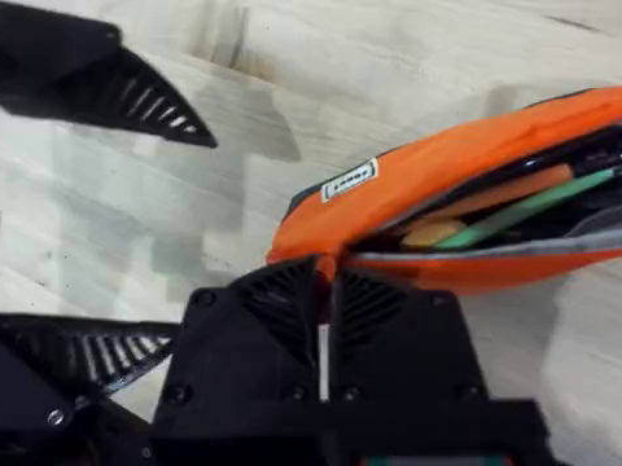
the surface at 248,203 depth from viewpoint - 36 cm
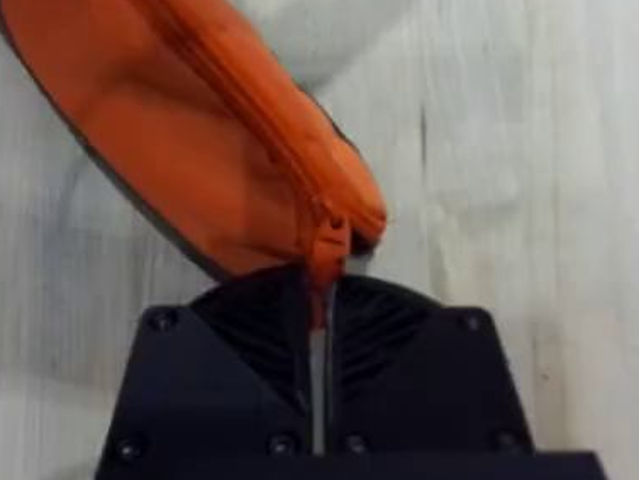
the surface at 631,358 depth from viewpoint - 30 cm
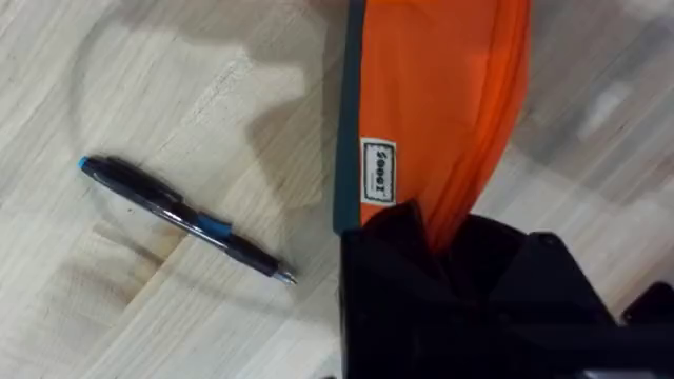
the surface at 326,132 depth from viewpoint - 24 cm
